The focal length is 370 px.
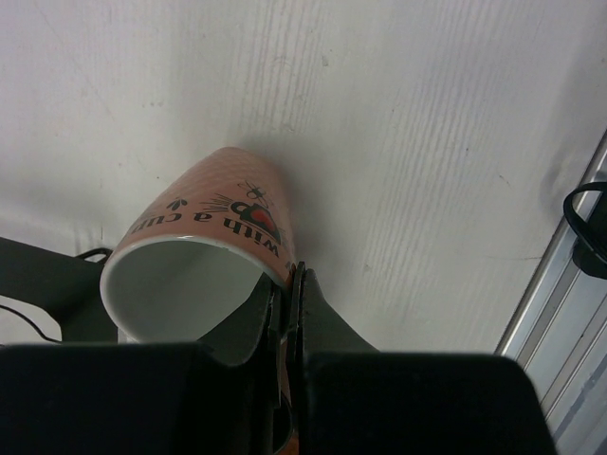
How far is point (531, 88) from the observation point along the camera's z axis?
0.184 m

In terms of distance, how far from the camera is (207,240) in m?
0.120

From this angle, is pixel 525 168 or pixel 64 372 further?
pixel 525 168

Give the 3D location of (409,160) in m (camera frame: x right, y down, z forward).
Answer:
(0.055, -0.039, 0.205)

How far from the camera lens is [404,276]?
0.232 metres

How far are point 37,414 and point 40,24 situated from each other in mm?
242

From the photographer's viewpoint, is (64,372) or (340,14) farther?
(340,14)

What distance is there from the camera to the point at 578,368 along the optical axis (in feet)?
0.781

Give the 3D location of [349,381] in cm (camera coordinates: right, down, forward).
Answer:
(0.4, 1.6, 3.8)

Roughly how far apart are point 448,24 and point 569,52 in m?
0.060

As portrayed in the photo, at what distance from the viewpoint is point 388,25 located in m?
0.181

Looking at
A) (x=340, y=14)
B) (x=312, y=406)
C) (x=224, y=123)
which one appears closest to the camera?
(x=312, y=406)

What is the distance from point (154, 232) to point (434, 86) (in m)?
0.153

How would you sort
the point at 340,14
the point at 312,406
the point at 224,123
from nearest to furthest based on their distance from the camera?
the point at 312,406 < the point at 340,14 < the point at 224,123

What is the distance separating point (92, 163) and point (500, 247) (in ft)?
0.830

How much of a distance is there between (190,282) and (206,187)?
0.048m

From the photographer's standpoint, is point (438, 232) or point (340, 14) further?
point (438, 232)

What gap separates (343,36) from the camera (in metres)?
0.186

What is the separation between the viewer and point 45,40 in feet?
0.667

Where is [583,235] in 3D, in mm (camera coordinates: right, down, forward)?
(142, 3, 189)

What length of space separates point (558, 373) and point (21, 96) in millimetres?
378

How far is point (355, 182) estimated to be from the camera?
8.38 inches

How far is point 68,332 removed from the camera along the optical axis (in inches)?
7.74
